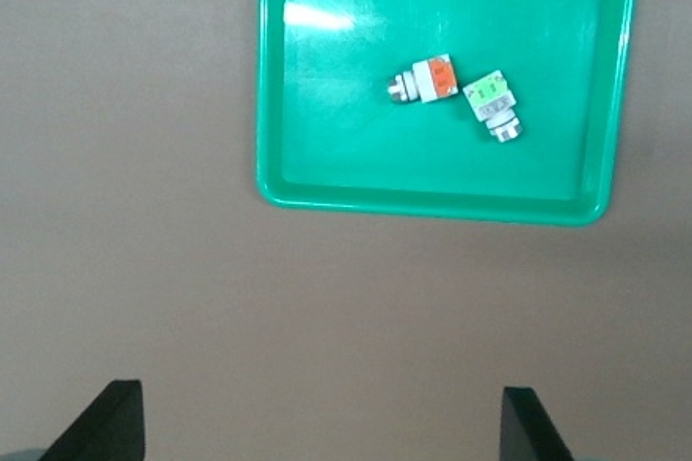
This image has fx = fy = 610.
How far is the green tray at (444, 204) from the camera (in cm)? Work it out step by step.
Real size ≈ 34.3 cm
Opposite edges: (255, 74), (625, 87)
Apparent size = √((625 − 255)² + (87 − 74)²) = 370 px
Distance = focal length × real size ÷ apparent size = 610 × 34.3 ÷ 370 = 56.5 cm
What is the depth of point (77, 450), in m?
0.117
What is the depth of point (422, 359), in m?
0.646
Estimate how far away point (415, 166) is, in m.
0.603
